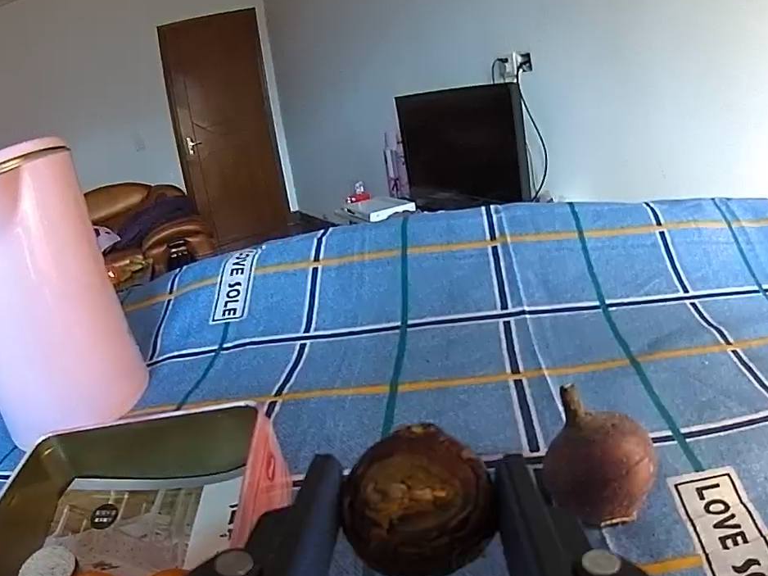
<question>Looking at this photo, what's the depth of the tin?
[A] 237 mm [B] 416 mm</question>
<answer>[A] 237 mm</answer>
<question>what depth is the brown fruit at
[A] 193 mm [B] 106 mm</question>
<answer>[B] 106 mm</answer>
<question>how wide would u say the brown fruit is
[A] 70 mm [B] 37 mm</question>
<answer>[B] 37 mm</answer>
